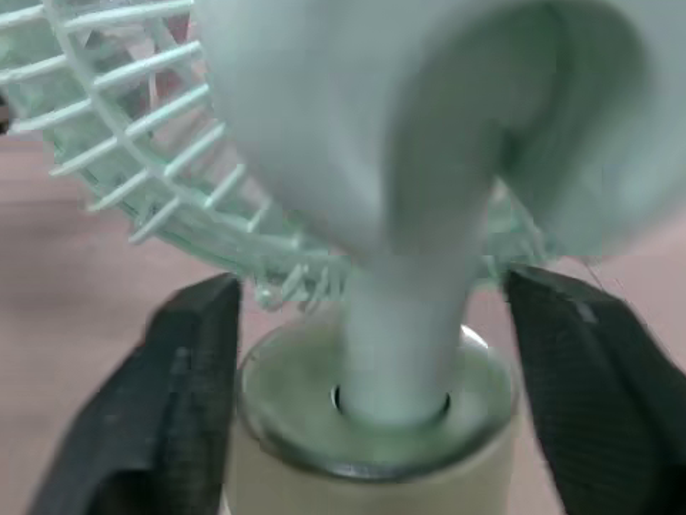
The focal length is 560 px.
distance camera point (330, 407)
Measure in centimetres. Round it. Roughly 10 centimeters.
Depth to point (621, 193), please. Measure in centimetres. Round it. Roughly 6 centimeters.
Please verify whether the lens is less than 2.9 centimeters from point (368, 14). No.
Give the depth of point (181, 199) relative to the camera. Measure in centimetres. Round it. Roughly 9 centimeters.
